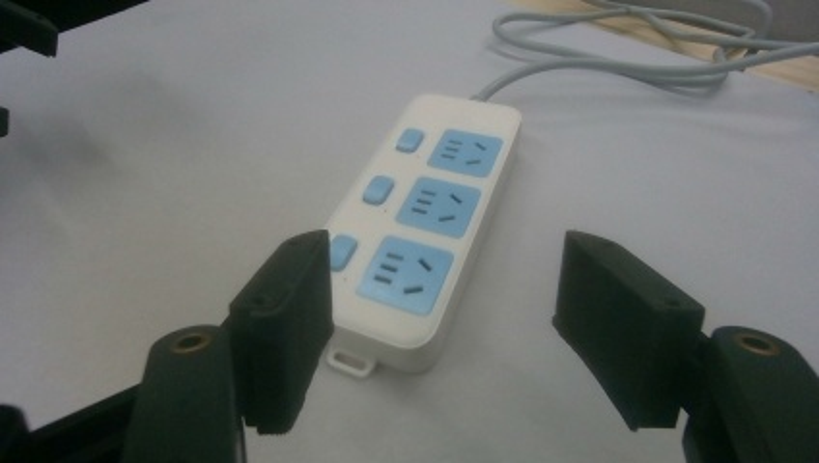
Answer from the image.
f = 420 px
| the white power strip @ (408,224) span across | 7.2 centimeters. |
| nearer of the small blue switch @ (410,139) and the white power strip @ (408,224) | The white power strip. |
